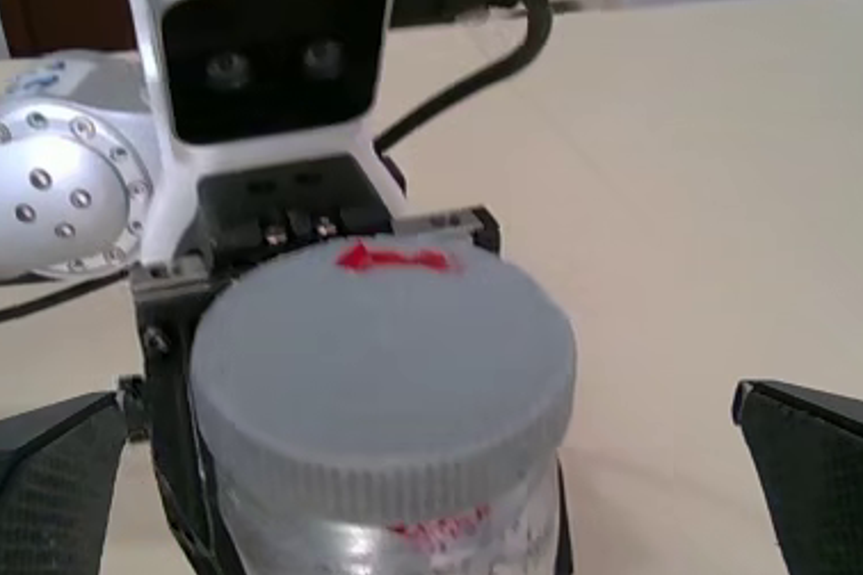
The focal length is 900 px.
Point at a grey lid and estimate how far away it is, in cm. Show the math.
Pixel: (384, 382)
Opposite edges: (192, 381), (574, 381)
Apparent span = 574 - 192 = 382 px
Physical span ~ 4.5 cm
Depth = focal length * physical span / apparent span = 900 * 4.5 / 382 = 10.6 cm
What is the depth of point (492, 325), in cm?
11.5
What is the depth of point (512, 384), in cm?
10.5
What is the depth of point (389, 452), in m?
0.096
